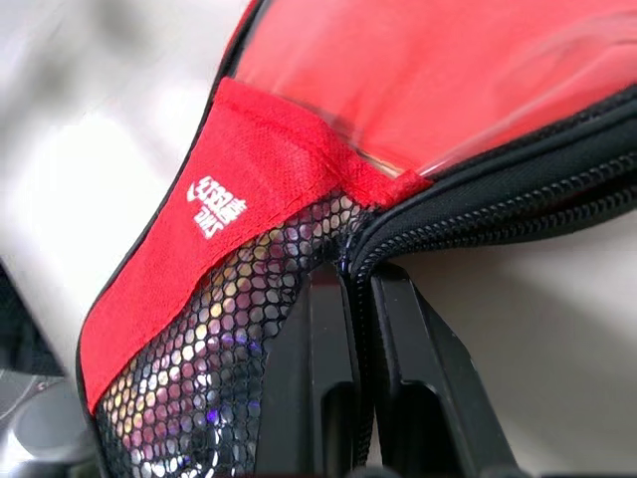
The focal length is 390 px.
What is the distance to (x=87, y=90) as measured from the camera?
245 mm

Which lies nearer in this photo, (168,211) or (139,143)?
(168,211)

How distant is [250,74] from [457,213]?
11.3cm

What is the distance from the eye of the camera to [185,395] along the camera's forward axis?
103mm

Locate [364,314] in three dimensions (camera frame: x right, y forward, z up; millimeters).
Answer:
(10, 79, -15)

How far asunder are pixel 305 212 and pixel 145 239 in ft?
0.224

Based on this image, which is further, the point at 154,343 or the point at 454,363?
the point at 154,343

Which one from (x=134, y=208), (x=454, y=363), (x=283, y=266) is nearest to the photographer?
(x=454, y=363)

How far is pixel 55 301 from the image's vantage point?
0.200 meters

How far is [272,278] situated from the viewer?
10.1 centimetres

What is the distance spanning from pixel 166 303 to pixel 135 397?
29mm

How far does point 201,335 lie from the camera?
0.105 metres

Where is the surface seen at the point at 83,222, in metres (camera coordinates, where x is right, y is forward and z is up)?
(-0.124, 0.205, 0.010)

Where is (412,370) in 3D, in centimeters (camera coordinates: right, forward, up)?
(1.5, 6.1, -2.1)

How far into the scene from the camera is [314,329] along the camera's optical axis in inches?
2.65

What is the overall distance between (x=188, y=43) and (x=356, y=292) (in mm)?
194

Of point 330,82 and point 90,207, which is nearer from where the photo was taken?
point 330,82

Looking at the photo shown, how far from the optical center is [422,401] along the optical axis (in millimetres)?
60

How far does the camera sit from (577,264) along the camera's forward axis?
3.68 inches

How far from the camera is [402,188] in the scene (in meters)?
0.088

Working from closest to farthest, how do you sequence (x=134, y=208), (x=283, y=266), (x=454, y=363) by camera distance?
(x=454, y=363) < (x=283, y=266) < (x=134, y=208)

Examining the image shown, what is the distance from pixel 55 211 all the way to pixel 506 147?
23.6cm

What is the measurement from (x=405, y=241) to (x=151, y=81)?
0.649ft
